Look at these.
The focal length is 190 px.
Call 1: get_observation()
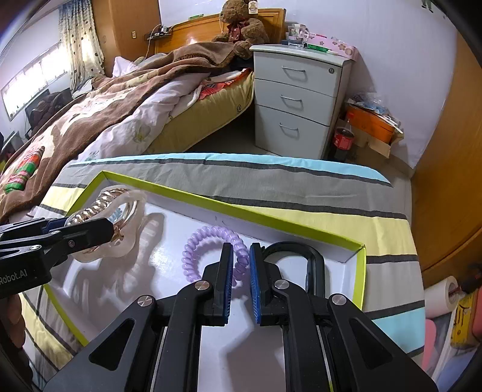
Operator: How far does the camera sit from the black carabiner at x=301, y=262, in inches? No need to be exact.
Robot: 5
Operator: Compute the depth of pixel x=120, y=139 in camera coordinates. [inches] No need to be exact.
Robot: 16
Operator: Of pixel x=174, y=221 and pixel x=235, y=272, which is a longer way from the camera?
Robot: pixel x=174, y=221
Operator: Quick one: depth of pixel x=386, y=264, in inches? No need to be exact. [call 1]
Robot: 5
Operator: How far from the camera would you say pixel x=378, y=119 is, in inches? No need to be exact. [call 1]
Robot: 26
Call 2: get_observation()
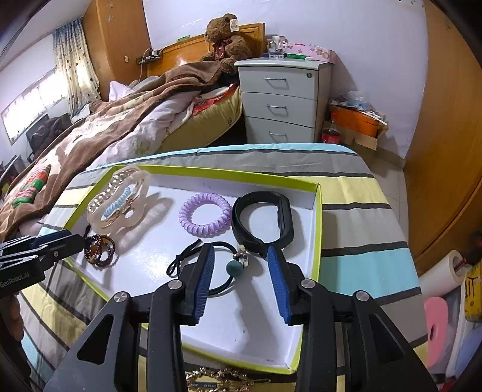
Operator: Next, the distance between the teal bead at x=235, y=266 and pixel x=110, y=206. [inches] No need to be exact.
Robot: 6
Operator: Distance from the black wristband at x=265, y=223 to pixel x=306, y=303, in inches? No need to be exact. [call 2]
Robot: 4
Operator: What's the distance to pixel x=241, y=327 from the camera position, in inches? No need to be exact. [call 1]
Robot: 4
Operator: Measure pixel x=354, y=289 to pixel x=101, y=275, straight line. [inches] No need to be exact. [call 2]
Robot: 10
